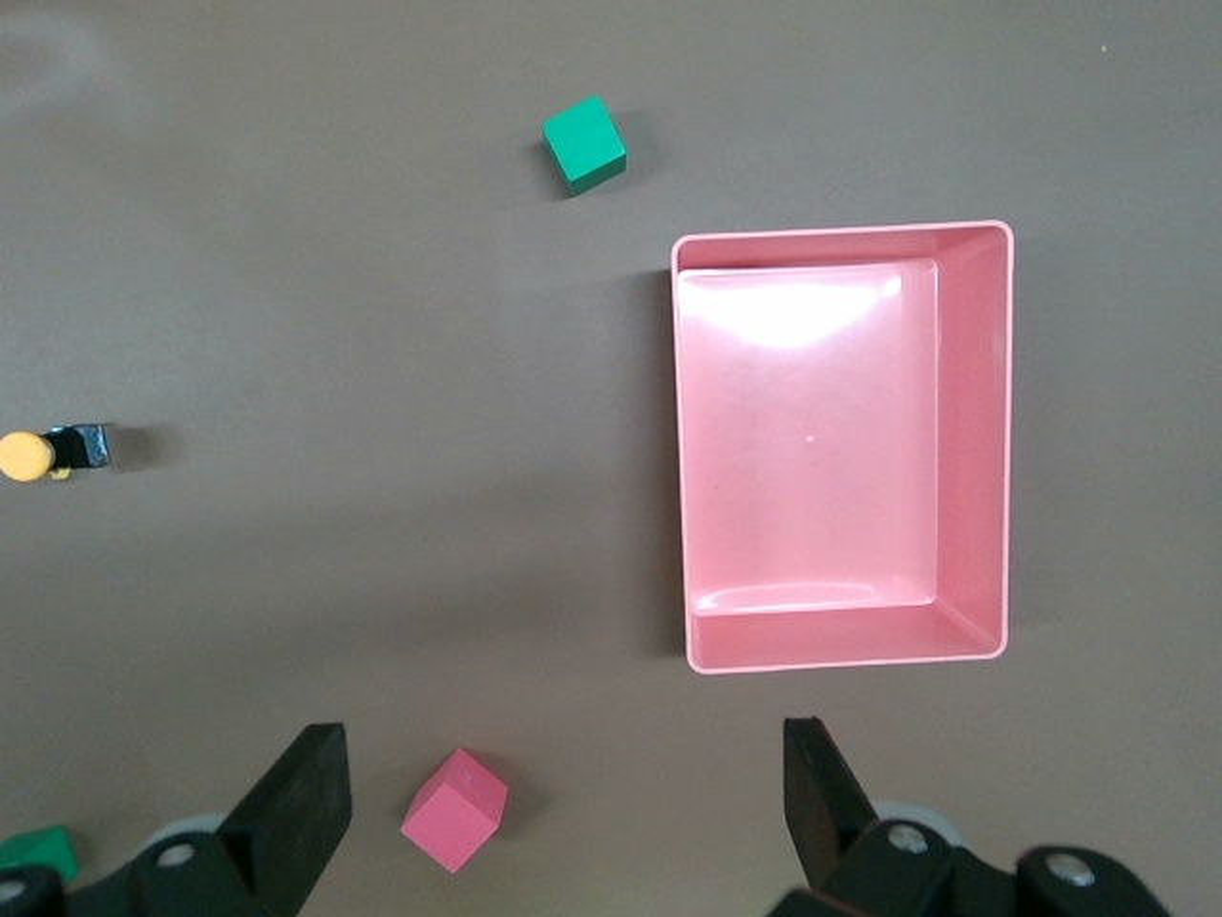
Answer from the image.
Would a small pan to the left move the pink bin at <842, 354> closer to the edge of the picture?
yes

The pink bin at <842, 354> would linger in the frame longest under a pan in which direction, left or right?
right

